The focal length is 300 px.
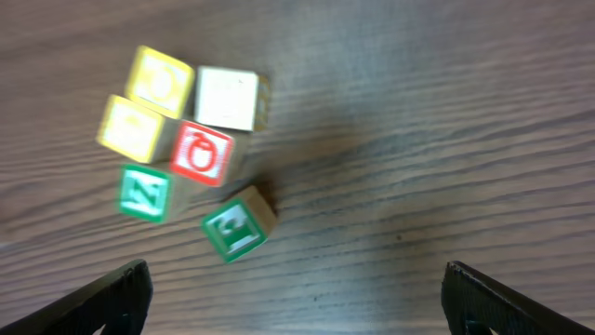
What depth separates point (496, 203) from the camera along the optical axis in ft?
0.587

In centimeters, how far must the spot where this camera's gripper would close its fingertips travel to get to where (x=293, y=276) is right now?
11.5

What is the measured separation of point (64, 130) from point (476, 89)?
0.269 meters

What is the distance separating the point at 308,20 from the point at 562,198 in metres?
0.181

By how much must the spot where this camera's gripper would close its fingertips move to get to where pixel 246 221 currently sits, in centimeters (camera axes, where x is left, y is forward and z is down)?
(2.7, 7.4, -0.4)

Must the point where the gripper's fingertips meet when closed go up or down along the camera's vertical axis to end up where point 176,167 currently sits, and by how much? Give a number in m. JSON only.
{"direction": "up", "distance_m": 0.034}

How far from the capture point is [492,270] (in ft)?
0.607

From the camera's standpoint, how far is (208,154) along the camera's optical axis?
0.543 feet

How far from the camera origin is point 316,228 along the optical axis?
0.196 meters

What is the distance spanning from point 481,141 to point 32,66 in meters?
0.297

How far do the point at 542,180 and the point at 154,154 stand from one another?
224 mm

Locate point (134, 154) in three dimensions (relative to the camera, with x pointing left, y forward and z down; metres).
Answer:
(0.092, 0.172, -0.007)

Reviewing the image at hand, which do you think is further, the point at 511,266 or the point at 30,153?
the point at 30,153

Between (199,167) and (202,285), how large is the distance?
0.096 m

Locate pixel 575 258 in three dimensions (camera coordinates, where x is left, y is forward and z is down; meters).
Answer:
(-0.166, 0.177, 0.055)

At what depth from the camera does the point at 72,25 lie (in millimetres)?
198

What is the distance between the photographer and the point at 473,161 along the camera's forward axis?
177 millimetres

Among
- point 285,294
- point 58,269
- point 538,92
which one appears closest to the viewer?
point 538,92

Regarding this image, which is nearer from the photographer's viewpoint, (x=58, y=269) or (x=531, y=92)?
(x=531, y=92)

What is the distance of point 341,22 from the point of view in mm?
176

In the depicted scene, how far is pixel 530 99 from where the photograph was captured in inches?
6.63

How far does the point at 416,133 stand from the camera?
179 millimetres

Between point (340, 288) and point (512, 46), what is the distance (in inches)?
6.95

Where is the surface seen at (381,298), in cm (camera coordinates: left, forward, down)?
(-5.7, 19.7, 8.7)

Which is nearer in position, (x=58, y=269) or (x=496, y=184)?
(x=496, y=184)

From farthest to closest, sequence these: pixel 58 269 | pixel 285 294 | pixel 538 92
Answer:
1. pixel 58 269
2. pixel 285 294
3. pixel 538 92

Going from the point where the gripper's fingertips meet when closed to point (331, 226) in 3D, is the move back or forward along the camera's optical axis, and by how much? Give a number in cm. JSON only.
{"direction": "forward", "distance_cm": 10.0}
